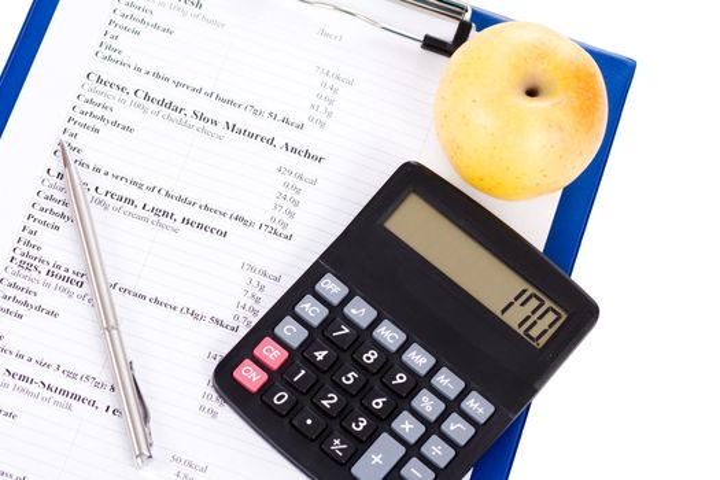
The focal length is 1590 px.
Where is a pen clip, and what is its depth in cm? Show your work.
Location: (141, 408)
Endpoints: (130, 361), (151, 446)
Size in the image = √((151 − 130)² + (446 − 361)²) = 88 px
Real size ≈ 3.6 cm
Depth = focal length × real size ÷ size in the image = 1590 × 3.6 ÷ 88 = 65.0 cm
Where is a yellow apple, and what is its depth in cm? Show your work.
Location: (520, 110)
Endpoints: (498, 196), (543, 26)
Size in the image = √((543 − 498)² + (196 − 26)²) = 176 px
Real size ≈ 7.0 cm
Depth = focal length × real size ÷ size in the image = 1590 × 7.0 ÷ 176 = 63.2 cm
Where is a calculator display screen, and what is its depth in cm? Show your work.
Location: (476, 270)
Endpoints: (395, 209), (554, 332)
Size in the image = √((554 − 395)² + (332 − 209)²) = 201 px
Real size ≈ 8.4 cm
Depth = focal length × real size ÷ size in the image = 1590 × 8.4 ÷ 201 = 66.4 cm
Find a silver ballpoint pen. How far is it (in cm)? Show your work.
Location: (107, 318)
Endpoints: (61, 140), (146, 461)
Size in the image = √((146 − 61)² + (461 − 140)²) = 332 px
Real size ≈ 13.5 cm
Depth = focal length × real size ÷ size in the image = 1590 × 13.5 ÷ 332 = 64.7 cm
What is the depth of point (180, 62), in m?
0.693
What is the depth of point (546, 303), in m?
0.658
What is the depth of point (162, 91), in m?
0.690
